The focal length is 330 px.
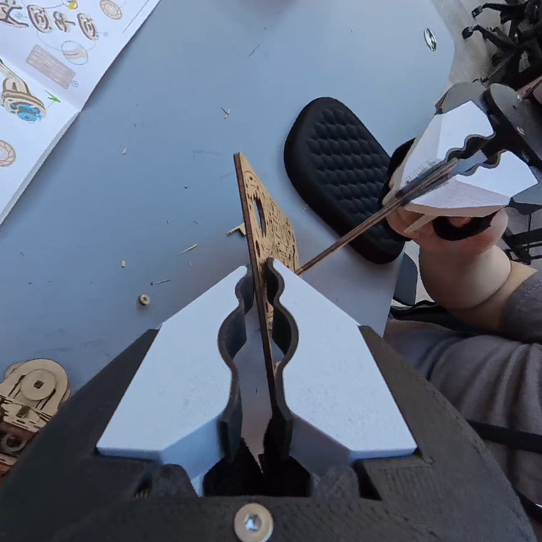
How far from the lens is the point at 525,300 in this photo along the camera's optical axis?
14.53 inches

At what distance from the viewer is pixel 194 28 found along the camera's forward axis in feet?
0.96

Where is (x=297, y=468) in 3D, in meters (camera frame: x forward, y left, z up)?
(0.244, -0.021, -0.154)

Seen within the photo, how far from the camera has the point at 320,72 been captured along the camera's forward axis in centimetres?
38.0

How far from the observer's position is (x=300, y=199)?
13.01 inches

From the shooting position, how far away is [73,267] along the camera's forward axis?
205mm

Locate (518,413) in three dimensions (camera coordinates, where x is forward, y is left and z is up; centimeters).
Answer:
(29.6, -22.6, -13.2)

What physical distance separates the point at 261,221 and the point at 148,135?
0.478 ft

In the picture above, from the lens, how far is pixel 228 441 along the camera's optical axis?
7.1 cm

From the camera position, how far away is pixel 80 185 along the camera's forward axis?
217 mm

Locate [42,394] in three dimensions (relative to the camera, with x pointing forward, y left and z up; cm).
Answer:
(15.7, 11.4, -6.2)

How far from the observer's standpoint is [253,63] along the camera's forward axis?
32.4cm

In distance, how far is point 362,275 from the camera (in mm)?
365

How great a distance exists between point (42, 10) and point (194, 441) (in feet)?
0.92
